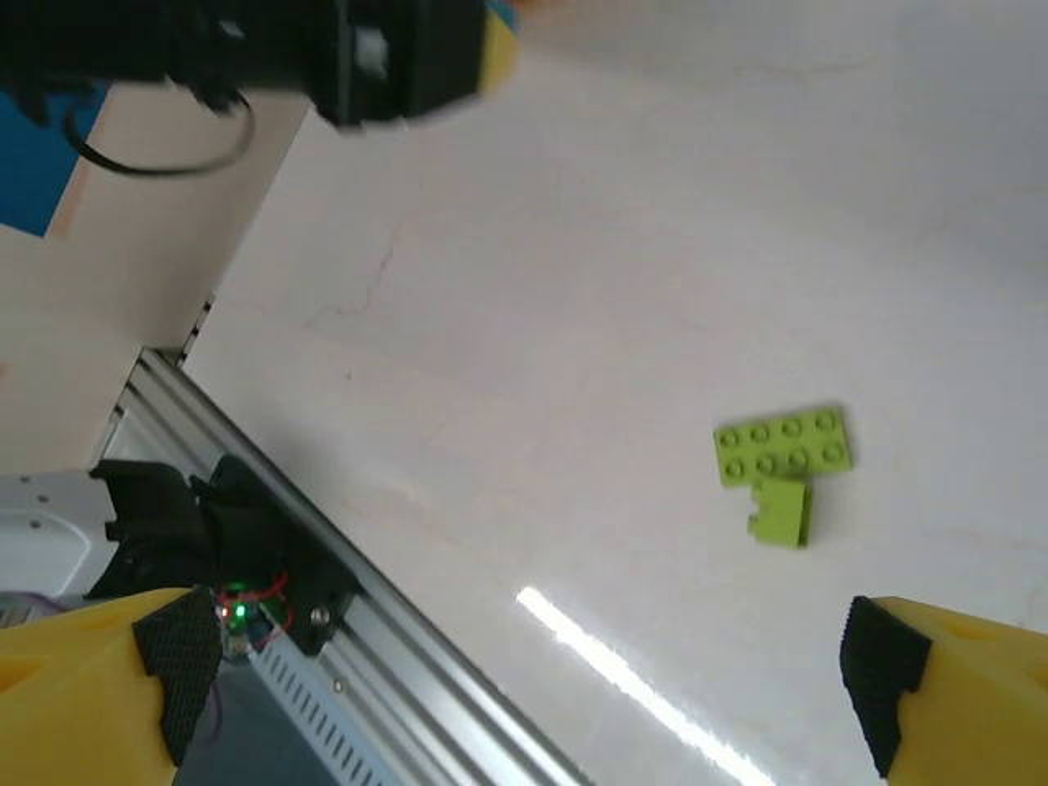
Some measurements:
The distance of the flat plate at [785, 447] from the smaller brick at [783, 513] is about 3.9cm.
The smaller brick is roughly 2.3cm across.
From where the picture was taken, the flat plate is about 32.8cm away.
